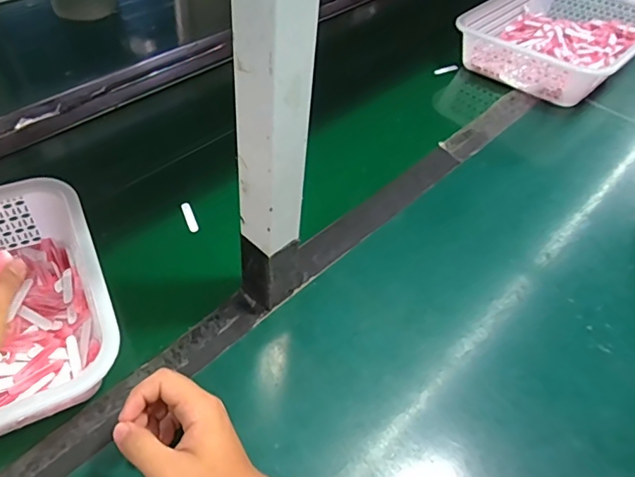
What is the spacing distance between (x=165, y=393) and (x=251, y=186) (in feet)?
0.581

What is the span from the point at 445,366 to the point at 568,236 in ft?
0.923

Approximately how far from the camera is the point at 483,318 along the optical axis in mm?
542

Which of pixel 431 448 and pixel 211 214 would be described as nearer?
pixel 431 448

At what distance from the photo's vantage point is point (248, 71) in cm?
31.9

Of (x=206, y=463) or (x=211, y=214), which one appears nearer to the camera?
(x=206, y=463)

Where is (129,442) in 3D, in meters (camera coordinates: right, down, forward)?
(-0.136, 0.146, 0.332)

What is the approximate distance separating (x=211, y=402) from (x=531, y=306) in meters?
0.377

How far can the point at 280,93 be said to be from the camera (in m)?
0.320

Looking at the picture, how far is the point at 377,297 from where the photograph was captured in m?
0.544

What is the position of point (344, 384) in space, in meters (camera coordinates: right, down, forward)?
(0.025, 0.141, 0.467)

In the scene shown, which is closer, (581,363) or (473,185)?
(581,363)

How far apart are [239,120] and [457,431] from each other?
1.120 ft

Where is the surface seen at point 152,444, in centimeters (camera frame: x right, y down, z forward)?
(-11.8, 14.6, 33.0)

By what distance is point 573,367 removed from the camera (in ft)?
1.702

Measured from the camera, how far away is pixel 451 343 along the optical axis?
51.6 centimetres

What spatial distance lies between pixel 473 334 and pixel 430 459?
14.6 centimetres

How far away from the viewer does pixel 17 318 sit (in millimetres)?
453

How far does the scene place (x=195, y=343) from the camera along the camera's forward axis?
1.568 ft

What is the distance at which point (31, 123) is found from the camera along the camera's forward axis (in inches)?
26.91

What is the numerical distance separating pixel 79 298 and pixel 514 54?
76.6 cm

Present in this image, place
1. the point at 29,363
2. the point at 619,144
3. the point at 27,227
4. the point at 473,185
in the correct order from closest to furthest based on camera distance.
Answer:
the point at 29,363, the point at 27,227, the point at 473,185, the point at 619,144

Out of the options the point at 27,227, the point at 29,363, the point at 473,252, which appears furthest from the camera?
the point at 473,252
